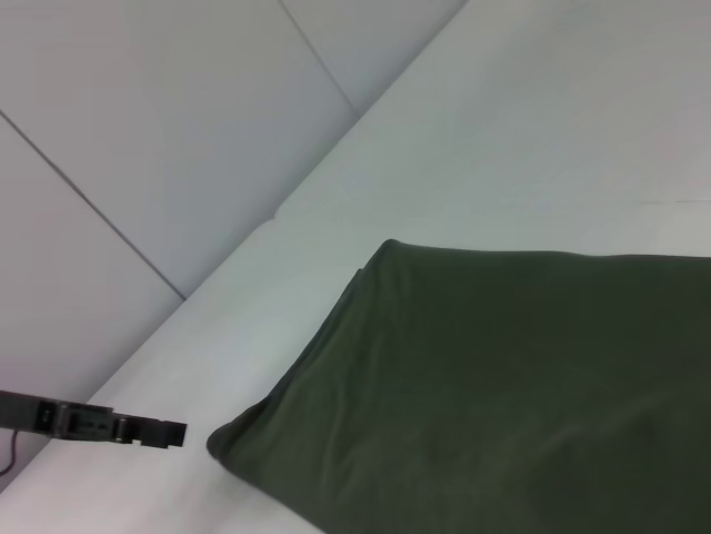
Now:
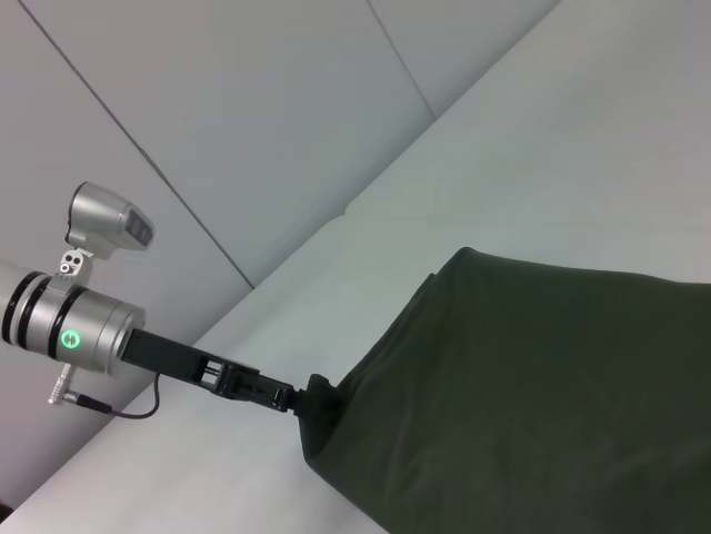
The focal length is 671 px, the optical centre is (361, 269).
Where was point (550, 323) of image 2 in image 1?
[475, 307]
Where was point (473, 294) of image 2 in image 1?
[401, 285]
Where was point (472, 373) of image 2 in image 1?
[402, 364]
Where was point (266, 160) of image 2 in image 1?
[187, 167]
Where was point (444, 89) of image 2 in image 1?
[367, 87]
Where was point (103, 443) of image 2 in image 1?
[32, 474]
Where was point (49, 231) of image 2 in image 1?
out of view
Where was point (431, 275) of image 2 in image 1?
[359, 270]
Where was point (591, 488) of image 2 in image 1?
[520, 467]
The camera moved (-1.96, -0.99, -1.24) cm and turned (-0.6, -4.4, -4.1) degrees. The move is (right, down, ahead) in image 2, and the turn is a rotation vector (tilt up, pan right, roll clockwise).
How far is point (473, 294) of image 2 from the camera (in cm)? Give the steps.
Same point in image 1: (401, 285)
Lens distortion: small
With the camera's turn undone = (401, 285) rotated by (0.6, 4.4, 4.1) degrees = (452, 283)
Parallax in x = 452 - 473 = -21 px
Pixels from centre = 452 - 361 = 91 px
Depth = (focal length * move right - pixels from centre * move ahead) / parallax = (671 * (-1.96) - 91 * (-1.24)) / (-21) = (-1315.16 - (-112.84)) / (-21) = -1202.32 / (-21) = 57.3 cm
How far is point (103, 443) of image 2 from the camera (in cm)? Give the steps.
Same point in image 1: (32, 474)
Lens distortion: small
With the camera's turn undone = (32, 474) rotated by (0.6, 4.4, 4.1) degrees = (82, 438)
Parallax in x = 82 - 103 = -21 px
Pixels from centre = 82 - 361 = -279 px
Depth = (focal length * move right - pixels from centre * move ahead) / parallax = (671 * (-1.96) - (-279) * (-1.24)) / (-21) = (-1315.16 - 345.96) / (-21) = -1661.12 / (-21) = 79.1 cm
